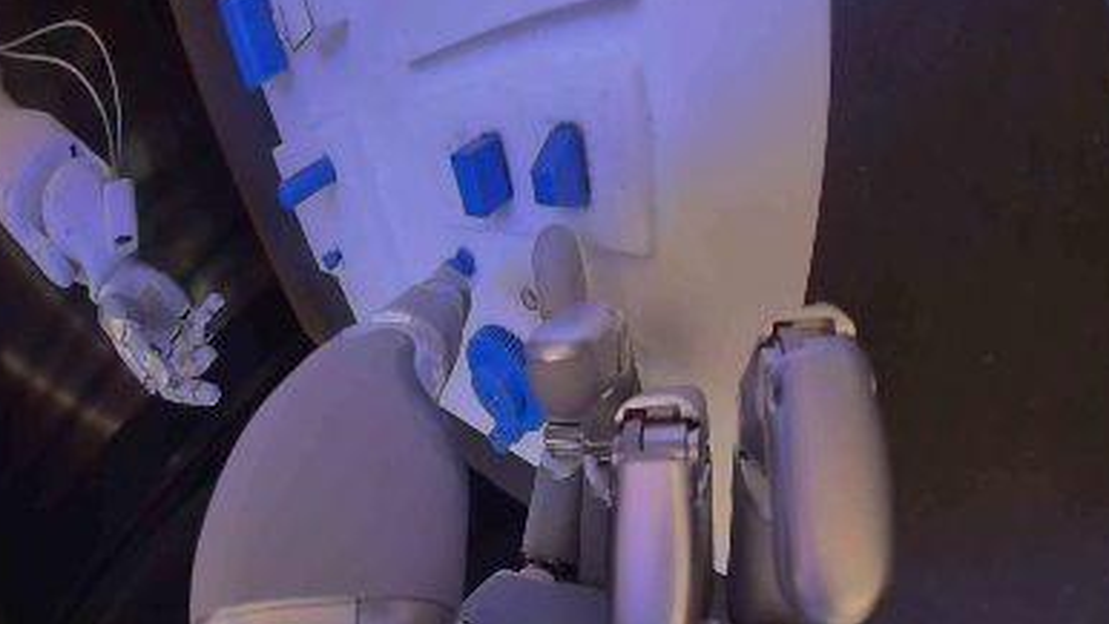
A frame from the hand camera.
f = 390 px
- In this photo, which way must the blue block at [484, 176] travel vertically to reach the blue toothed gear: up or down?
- down
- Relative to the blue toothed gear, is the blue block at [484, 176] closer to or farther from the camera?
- closer
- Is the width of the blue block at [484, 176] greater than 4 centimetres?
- no
